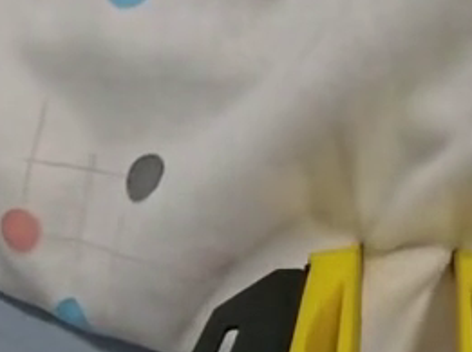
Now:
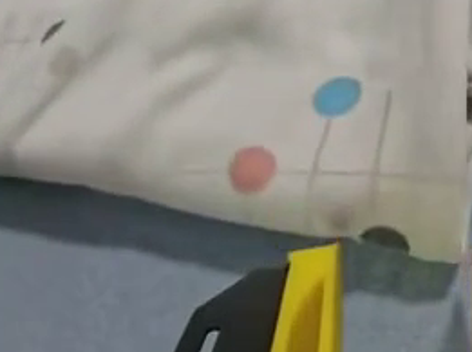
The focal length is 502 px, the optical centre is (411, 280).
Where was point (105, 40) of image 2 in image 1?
[272, 132]
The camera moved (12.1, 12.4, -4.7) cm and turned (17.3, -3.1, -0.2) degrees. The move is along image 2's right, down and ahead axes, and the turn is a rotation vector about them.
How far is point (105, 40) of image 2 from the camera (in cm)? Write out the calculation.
Match in image 1: (272, 132)
Lens distortion: too large to triangulate
Depth ≈ 21.5 cm
